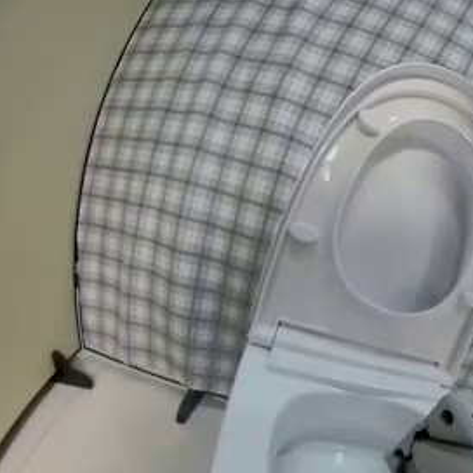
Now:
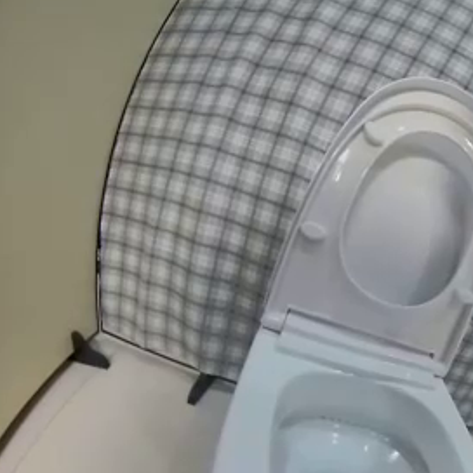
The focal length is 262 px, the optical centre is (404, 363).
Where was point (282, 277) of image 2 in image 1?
[271, 284]
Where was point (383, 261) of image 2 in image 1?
[381, 264]
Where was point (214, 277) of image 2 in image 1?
[198, 286]
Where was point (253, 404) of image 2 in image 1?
[244, 440]
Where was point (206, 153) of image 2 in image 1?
[184, 154]
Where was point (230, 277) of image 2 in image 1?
[215, 286]
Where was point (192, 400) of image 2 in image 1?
[180, 419]
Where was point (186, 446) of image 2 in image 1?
[178, 468]
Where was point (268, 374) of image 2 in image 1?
[260, 400]
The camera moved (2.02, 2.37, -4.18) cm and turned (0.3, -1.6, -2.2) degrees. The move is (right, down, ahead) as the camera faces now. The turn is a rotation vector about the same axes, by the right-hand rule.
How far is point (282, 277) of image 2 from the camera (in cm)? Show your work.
Same point in image 1: (271, 284)
Lens distortion: too large to triangulate
Depth ≈ 39.4 cm
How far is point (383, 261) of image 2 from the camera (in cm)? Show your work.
Same point in image 1: (381, 264)
Lens distortion: small
With the camera's turn undone = (381, 264) rotated by (-0.3, 1.6, 2.2) degrees = (392, 265)
Parallax in x = 392 - 383 = 9 px, too small to triangulate
Depth ≈ 48.1 cm
